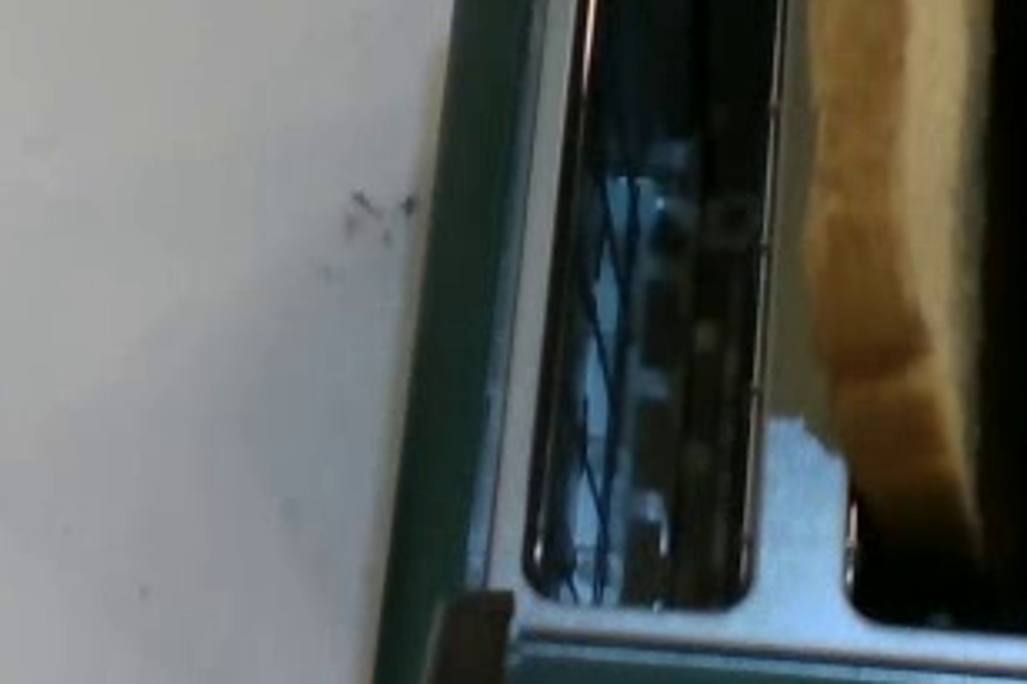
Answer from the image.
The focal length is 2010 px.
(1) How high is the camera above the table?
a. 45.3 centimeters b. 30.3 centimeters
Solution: a. 45.3 centimeters
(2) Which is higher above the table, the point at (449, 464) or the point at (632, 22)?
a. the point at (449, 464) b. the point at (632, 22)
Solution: a. the point at (449, 464)
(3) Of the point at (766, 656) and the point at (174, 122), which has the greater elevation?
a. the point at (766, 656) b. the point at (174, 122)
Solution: a. the point at (766, 656)
